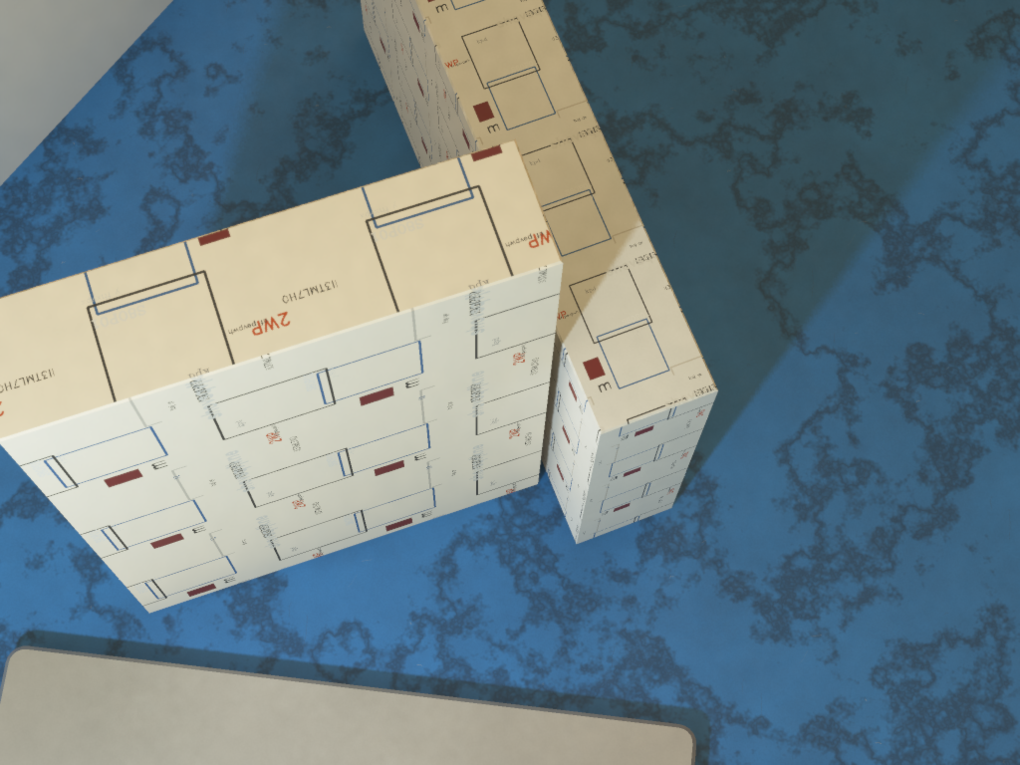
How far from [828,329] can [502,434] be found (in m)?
0.221

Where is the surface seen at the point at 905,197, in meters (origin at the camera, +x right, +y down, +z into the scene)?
(0.211, -0.099, 0.958)

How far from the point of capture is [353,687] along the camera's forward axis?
858mm

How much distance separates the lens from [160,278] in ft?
2.044

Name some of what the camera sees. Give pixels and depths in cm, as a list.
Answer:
- box [291, 378]: 64.2 cm

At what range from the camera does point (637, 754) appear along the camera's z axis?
850 millimetres

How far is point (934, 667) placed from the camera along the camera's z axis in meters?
0.877

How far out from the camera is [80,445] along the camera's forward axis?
63.3 cm

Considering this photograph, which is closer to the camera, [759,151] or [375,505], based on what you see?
[375,505]

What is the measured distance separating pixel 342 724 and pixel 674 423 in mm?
233

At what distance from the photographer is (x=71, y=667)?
33.81 inches

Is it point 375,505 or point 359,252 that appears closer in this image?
point 359,252

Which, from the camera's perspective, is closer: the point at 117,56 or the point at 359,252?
the point at 359,252

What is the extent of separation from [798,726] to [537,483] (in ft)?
0.571

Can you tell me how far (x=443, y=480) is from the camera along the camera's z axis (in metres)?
0.837

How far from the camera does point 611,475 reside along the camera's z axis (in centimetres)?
78.8

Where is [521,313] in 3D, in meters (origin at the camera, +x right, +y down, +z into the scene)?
(0.004, -0.026, 0.661)

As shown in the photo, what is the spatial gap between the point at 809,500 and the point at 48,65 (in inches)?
17.57
